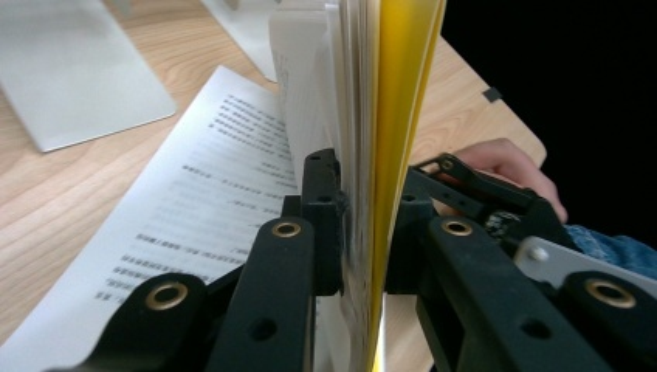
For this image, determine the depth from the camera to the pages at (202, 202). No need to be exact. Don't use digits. Eight inches.
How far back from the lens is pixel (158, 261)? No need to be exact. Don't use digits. Seven inches.
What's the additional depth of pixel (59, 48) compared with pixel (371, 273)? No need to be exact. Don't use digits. Five inches.
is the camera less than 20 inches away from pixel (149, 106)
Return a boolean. True
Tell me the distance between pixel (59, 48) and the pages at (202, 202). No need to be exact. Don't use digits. Five inches.
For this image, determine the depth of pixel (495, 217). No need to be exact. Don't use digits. Eight inches.
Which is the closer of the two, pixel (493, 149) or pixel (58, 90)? Pixel (58, 90).
